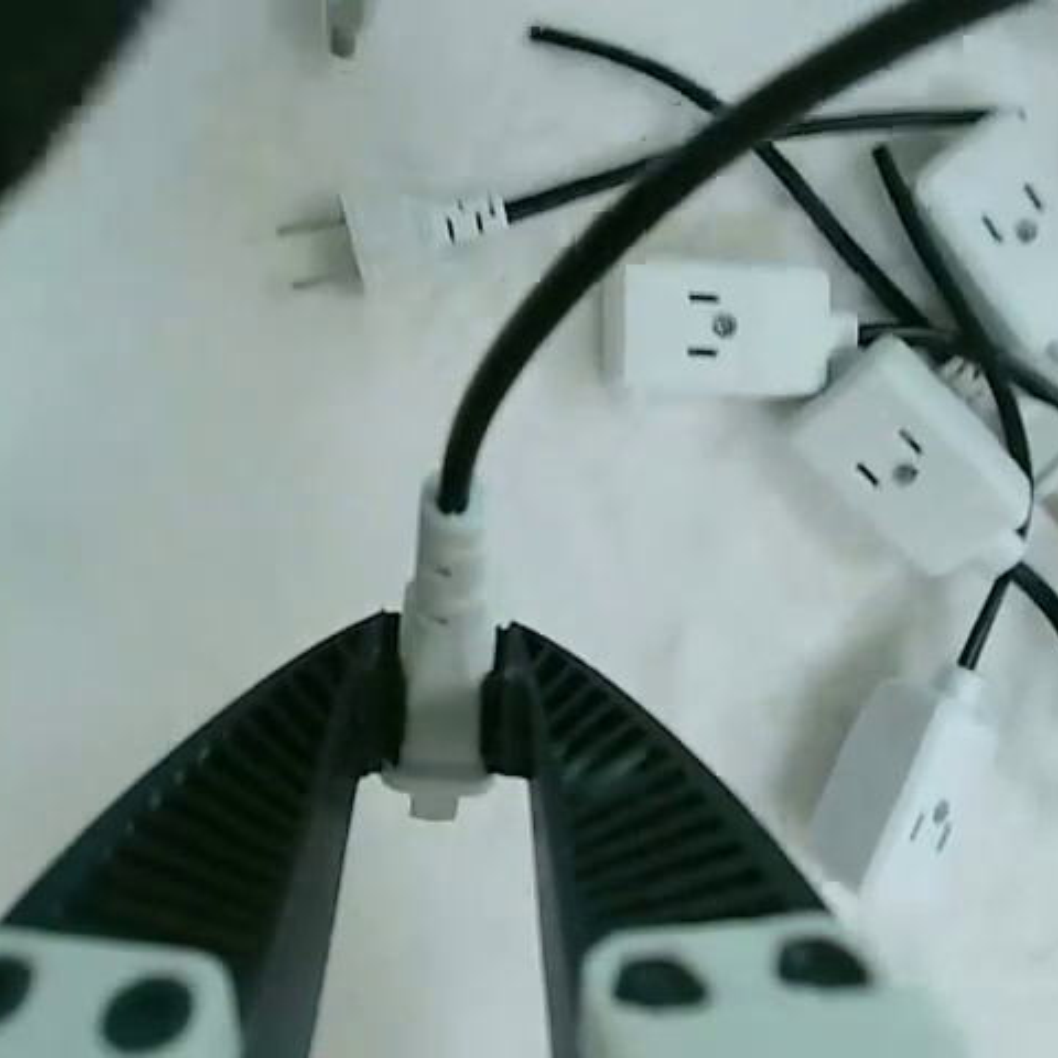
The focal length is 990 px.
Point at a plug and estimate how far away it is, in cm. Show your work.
Location: (441, 576)
Opposite edges: (401, 643), (495, 647)
Size in pixels = √((495 − 401)² + (647 − 643)²) = 94 px
Actual size ≈ 1.2 cm
Depth = focal length × actual size / size in pixels = 990 × 1.2 / 94 = 12.6 cm
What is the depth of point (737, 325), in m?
0.221
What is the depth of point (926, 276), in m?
0.241
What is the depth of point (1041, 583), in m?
0.230
